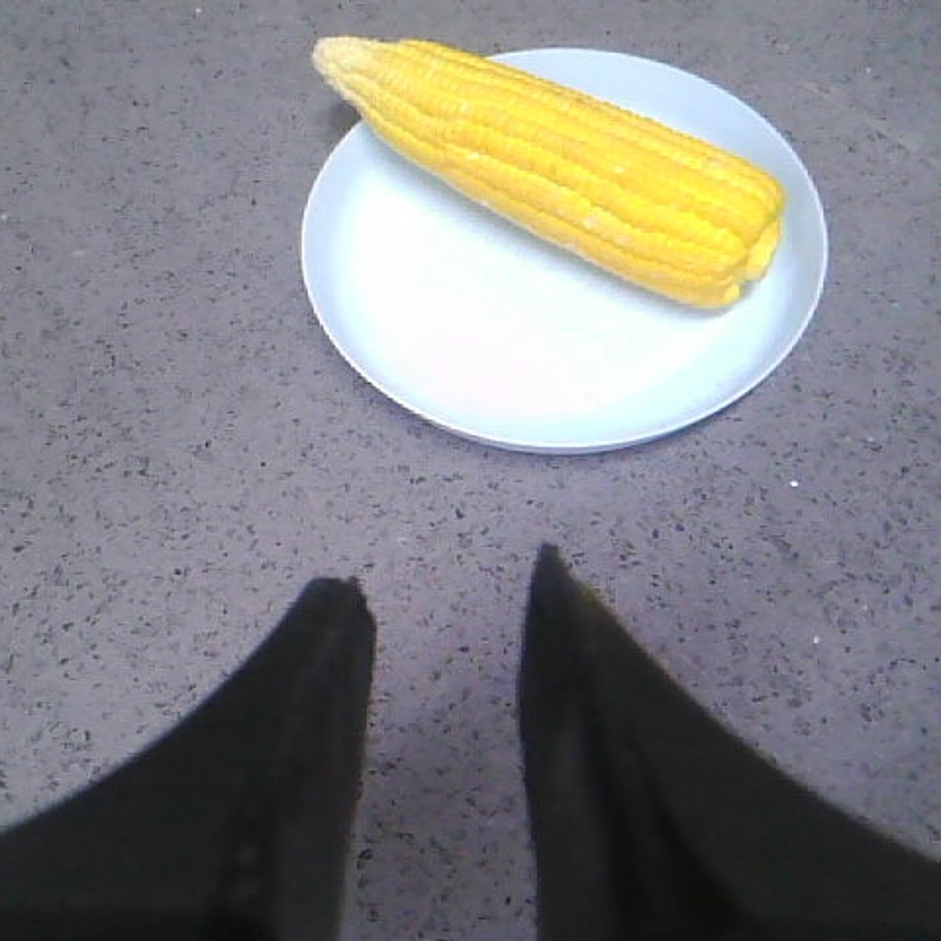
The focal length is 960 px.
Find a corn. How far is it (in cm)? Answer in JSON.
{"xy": [653, 204], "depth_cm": 31.1}
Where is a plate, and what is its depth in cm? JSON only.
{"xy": [500, 338], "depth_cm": 33.8}
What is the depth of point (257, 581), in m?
0.300
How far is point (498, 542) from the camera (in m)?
0.301
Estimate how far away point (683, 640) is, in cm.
28.2
